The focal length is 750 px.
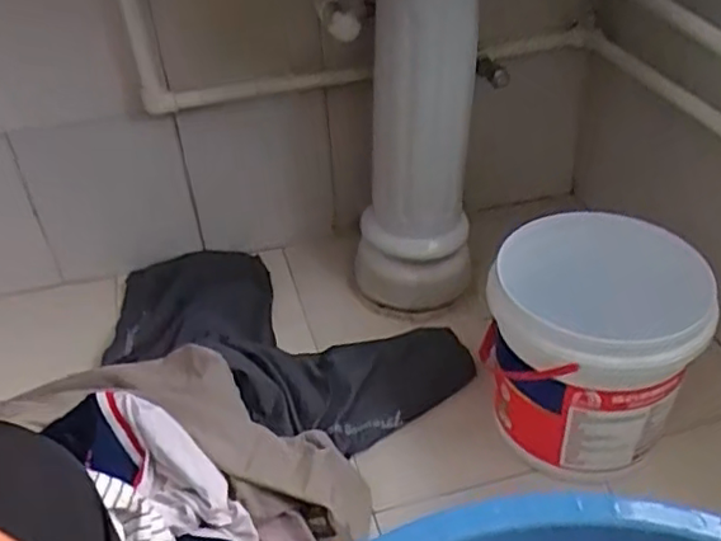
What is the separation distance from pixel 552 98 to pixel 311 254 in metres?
0.567

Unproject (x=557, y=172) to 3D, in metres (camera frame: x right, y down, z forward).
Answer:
(0.424, -0.211, 1.593)

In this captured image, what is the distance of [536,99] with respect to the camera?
1.430m

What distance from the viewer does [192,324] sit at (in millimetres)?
1184

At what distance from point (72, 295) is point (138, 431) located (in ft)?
1.521

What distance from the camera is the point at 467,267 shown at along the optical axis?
122.2cm

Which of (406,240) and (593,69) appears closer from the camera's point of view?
(406,240)

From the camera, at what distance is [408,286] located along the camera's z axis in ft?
4.069

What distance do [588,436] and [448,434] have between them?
0.674 feet

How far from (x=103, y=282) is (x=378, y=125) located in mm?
542

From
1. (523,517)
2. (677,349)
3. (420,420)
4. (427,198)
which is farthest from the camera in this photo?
(427,198)

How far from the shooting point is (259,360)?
107.9 cm

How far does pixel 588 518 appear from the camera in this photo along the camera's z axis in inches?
17.71

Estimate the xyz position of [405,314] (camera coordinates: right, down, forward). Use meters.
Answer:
(0.076, 0.074, 1.253)

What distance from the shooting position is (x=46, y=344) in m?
1.228

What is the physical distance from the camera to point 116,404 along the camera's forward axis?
0.897 meters

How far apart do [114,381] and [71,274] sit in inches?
19.26

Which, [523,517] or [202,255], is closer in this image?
[523,517]

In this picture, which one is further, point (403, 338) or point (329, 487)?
point (403, 338)

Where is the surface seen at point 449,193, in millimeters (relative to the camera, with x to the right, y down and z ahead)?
(140, -120, 1165)

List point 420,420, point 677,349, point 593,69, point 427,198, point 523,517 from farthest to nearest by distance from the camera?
point 593,69
point 427,198
point 420,420
point 677,349
point 523,517

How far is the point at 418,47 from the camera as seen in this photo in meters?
0.986

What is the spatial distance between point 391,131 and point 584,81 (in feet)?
1.586
